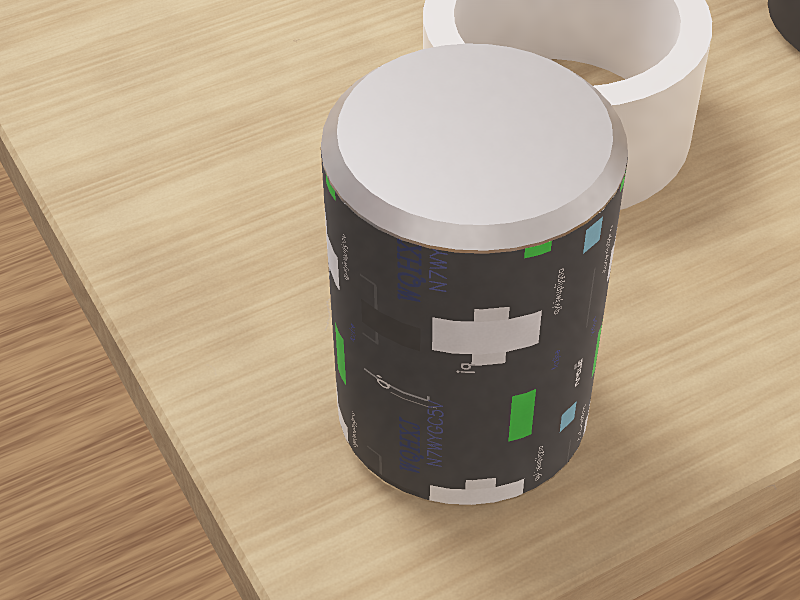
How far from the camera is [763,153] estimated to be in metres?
0.487

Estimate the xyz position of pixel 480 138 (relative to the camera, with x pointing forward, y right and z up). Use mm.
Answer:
(327, 19, 38)

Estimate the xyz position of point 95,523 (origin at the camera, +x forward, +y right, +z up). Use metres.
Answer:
(1.492, -0.330, -0.242)

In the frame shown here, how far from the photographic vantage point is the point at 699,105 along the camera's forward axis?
0.505 meters

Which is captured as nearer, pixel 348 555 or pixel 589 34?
pixel 348 555

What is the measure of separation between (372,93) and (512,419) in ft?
0.299

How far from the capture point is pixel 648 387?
0.416m

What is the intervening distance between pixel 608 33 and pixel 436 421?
0.690 feet

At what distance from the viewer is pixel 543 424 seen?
0.364 m

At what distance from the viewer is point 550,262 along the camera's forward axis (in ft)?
1.038

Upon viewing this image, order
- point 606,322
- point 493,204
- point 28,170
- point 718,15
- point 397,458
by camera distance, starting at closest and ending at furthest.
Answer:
point 493,204 < point 397,458 < point 606,322 < point 28,170 < point 718,15

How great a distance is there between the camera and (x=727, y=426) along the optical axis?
1.333ft

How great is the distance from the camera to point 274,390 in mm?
416

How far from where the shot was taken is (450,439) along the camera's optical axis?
360 millimetres

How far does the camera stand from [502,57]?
34.8 centimetres

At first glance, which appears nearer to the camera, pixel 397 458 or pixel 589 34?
pixel 397 458

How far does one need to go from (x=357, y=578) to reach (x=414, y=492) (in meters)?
0.029

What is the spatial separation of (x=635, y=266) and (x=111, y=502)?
3.787 feet

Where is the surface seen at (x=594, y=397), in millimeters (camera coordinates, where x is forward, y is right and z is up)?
(414, 58, -29)

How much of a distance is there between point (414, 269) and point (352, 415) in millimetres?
77

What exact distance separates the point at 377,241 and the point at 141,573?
1.202 meters

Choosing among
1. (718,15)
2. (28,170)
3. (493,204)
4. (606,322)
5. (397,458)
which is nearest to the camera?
(493,204)
